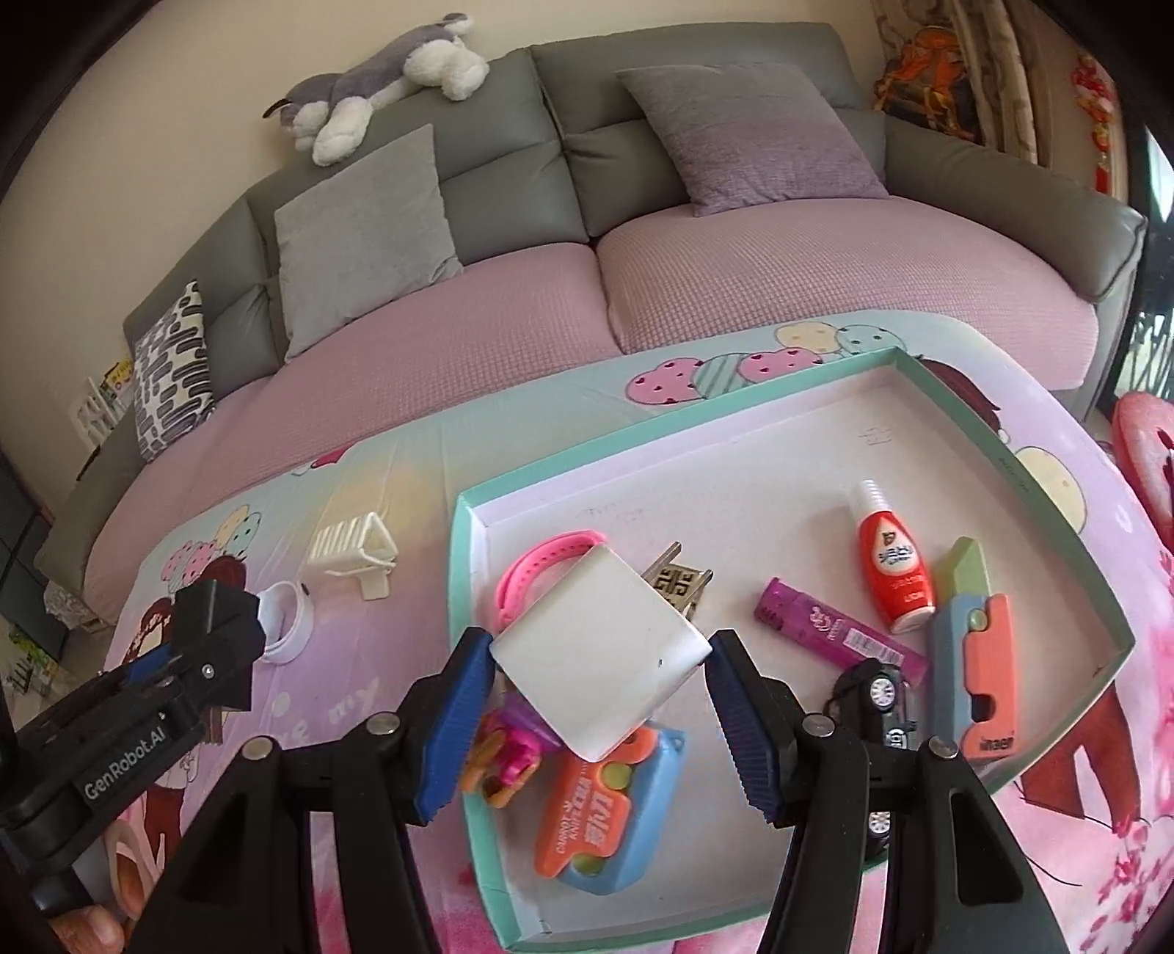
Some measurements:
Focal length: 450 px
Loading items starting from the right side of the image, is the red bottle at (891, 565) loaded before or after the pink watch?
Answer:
before
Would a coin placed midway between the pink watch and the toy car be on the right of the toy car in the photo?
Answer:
no
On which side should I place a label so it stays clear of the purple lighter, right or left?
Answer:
left
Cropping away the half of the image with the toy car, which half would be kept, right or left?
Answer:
left
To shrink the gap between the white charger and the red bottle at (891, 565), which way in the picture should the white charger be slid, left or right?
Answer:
right
